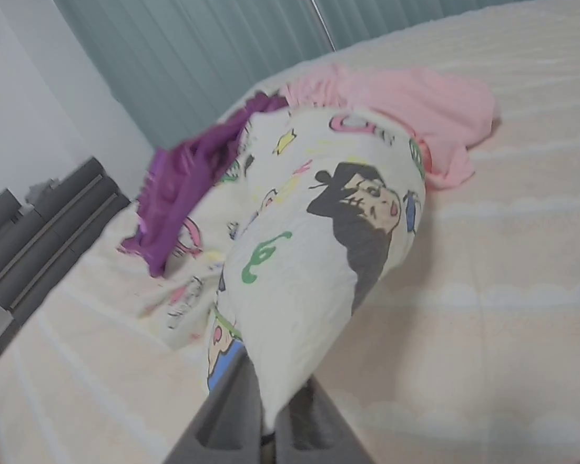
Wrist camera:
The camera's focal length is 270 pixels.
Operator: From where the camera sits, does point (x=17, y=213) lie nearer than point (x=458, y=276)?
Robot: No
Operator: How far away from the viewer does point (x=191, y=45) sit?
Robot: About 1330 millimetres.
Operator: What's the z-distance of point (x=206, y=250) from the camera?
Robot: Its depth is about 259 millimetres.
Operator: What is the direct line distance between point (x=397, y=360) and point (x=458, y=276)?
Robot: I'd say 65 millimetres.
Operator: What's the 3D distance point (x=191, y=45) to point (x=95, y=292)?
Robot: Around 1580 millimetres.
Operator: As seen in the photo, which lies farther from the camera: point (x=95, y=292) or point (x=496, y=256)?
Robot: Point (x=95, y=292) is the more distant one.
